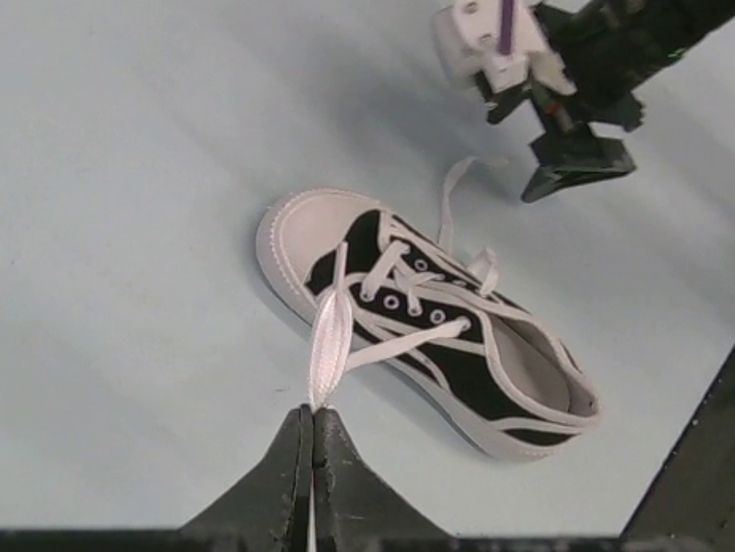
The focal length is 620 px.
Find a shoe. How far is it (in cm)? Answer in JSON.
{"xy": [431, 314], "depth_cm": 37.3}
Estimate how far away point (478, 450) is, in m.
0.434
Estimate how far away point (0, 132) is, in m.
0.400
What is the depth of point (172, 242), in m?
0.412
